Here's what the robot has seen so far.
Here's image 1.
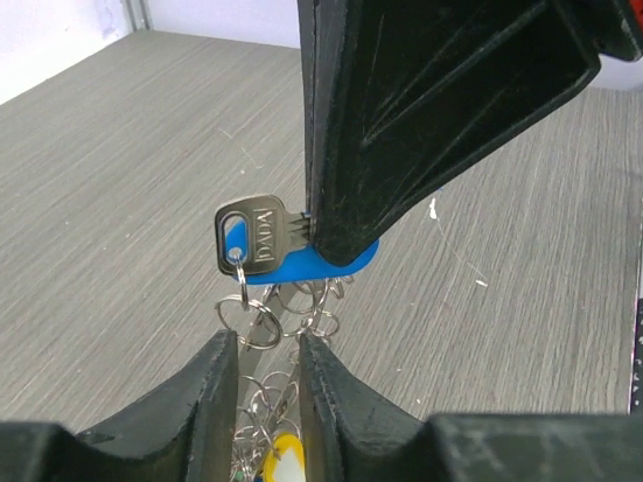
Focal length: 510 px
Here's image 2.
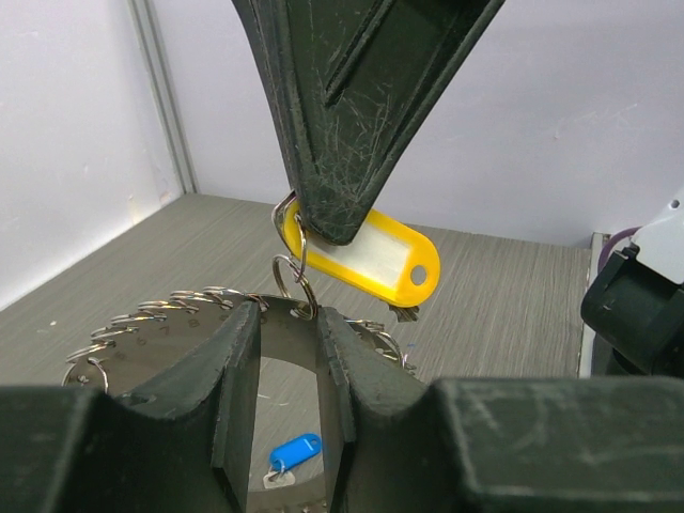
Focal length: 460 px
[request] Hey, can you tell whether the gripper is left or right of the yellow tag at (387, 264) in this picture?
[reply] left
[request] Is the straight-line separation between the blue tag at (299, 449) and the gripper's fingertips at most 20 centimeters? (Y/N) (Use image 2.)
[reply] N
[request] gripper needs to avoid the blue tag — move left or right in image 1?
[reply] left
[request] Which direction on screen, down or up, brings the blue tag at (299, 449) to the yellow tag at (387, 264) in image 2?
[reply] up
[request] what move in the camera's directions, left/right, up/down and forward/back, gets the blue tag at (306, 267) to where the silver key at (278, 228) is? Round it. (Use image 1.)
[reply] 1 centimeter left, 1 centimeter up, 1 centimeter back
